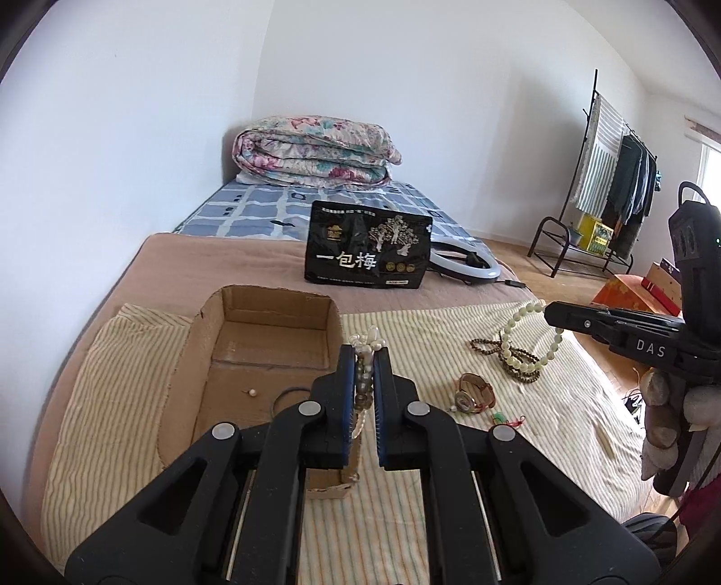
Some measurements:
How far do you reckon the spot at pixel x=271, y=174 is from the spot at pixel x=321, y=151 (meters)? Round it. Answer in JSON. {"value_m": 0.24}
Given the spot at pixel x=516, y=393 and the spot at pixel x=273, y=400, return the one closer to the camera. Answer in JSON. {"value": "spot at pixel x=273, y=400"}
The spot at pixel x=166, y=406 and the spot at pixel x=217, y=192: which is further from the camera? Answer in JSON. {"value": "spot at pixel x=217, y=192"}
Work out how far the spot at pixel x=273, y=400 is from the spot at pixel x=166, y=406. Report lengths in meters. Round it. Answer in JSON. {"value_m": 0.12}
